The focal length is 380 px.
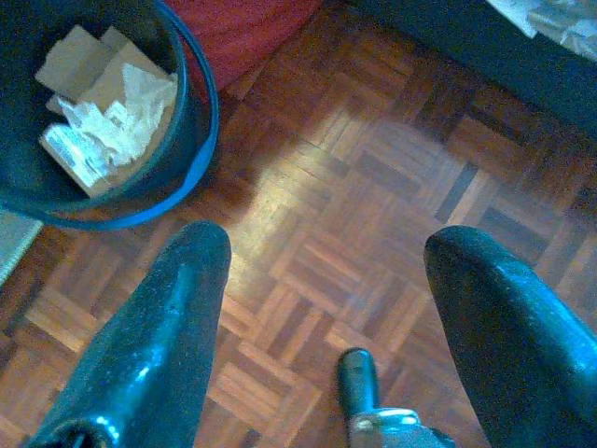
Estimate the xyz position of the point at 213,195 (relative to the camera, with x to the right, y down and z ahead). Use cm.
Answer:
(-16.1, -5.6, 72.2)

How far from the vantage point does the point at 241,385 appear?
2.258 feet

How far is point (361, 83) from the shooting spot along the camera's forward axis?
0.704 metres

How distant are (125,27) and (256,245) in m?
0.402

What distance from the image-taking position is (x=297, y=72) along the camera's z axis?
71.8 cm

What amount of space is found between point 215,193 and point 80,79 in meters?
0.281

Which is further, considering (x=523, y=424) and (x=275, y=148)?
(x=275, y=148)

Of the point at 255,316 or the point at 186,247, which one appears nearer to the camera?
the point at 186,247

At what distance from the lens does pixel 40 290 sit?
753 mm

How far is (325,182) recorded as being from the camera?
0.698 m

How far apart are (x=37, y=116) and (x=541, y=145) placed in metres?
0.832

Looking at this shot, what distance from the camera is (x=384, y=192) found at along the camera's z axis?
2.249 feet

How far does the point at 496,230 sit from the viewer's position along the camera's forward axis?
67.1cm

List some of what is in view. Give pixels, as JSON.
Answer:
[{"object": "dark round bin", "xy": [191, 117]}]

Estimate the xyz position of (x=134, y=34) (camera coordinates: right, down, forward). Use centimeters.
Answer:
(-23.8, -28.0, 54.8)

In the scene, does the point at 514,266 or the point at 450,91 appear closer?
the point at 514,266

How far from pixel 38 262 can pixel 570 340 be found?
35.51 inches

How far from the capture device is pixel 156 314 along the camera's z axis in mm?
62
